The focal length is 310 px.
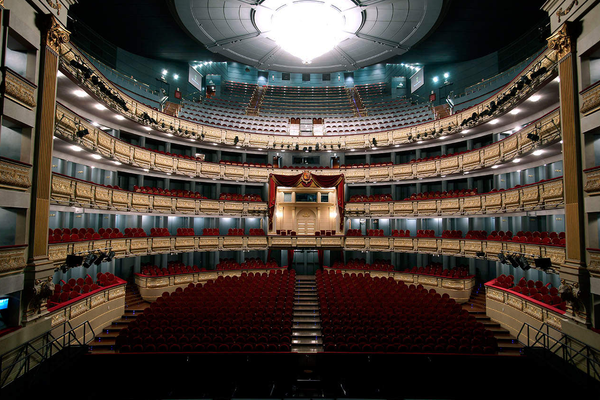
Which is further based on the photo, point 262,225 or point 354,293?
point 262,225

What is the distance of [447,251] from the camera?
631 inches

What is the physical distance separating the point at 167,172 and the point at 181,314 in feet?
33.7

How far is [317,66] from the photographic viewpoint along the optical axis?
23983 mm

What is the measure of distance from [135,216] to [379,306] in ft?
43.6

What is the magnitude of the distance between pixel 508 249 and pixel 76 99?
1801 centimetres

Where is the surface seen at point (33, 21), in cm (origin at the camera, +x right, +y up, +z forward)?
(-653, 436, 780)

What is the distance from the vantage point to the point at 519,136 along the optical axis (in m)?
12.0

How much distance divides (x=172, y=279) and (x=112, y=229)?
3860mm

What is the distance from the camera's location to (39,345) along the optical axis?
25.1ft

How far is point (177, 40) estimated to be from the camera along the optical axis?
66.4 feet

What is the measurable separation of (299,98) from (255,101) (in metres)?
4.25

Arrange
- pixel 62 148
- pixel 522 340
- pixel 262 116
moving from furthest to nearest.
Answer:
1. pixel 262 116
2. pixel 62 148
3. pixel 522 340

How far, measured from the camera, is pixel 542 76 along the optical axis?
400 inches

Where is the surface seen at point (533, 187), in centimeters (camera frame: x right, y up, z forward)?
(819, 44, 1064)

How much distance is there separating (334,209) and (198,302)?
1280 centimetres

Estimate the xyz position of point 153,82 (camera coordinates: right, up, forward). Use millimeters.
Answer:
(-10746, 8647, 23169)

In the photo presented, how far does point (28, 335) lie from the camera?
7.27 metres

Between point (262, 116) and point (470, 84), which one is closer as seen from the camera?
point (470, 84)

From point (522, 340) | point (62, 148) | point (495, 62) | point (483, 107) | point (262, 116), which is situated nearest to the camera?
point (522, 340)

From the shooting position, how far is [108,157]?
44.5ft

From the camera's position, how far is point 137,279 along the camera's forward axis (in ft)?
51.4

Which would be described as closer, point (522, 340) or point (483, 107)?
point (522, 340)
